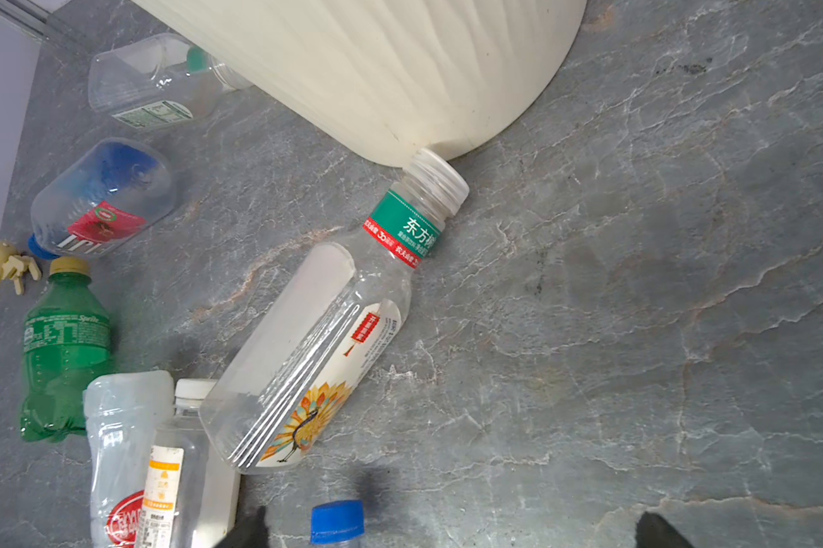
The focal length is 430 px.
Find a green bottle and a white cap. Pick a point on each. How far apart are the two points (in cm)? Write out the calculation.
Green bottle: at (67, 332), depth ~ 37.3 cm
White cap: at (429, 169), depth ~ 24.7 cm
Difference in the image plane ~ 34.0 cm
Depth difference = 37.3 - 24.7 = 12.6 cm
Straight-line distance = sqrt(difference in the image plane**2 + depth difference**2) = sqrt(34.0**2 + 12.6**2) = 36.3 cm
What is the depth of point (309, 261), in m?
0.250
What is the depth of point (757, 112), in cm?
22.0
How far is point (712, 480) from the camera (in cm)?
20.0
